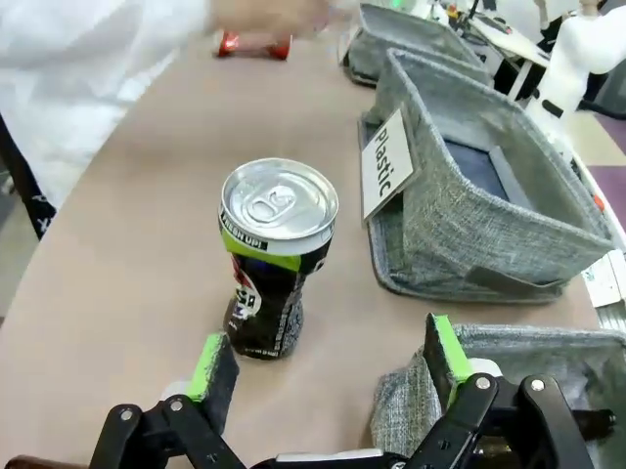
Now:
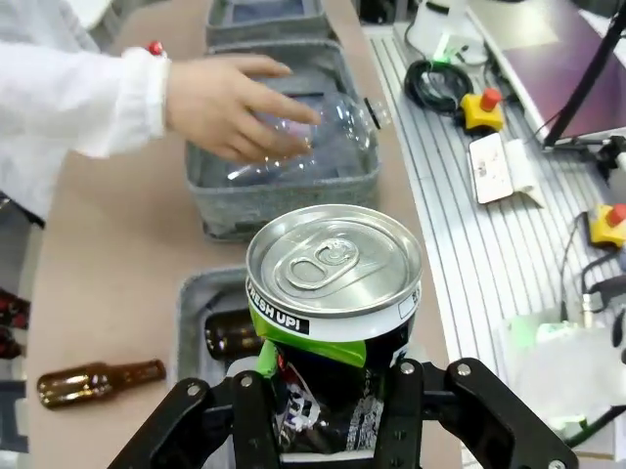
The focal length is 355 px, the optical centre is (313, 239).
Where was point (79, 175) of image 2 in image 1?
[149, 139]
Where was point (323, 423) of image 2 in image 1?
moved
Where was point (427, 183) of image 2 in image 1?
hidden
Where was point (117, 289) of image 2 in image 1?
[209, 335]
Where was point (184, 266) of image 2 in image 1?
[347, 321]
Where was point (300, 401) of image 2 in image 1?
moved
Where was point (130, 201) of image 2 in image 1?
hidden
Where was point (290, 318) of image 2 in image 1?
moved
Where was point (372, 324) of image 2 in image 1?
moved
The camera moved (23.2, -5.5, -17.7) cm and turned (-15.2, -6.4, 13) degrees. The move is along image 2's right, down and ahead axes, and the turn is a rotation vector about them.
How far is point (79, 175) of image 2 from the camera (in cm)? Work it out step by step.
In image 1: (149, 139)
Lens distortion: too large to triangulate
Depth ≈ 52.4 cm
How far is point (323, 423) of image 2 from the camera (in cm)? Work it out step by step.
In image 1: it moved, so can't triangulate
Depth ≈ 10.9 cm
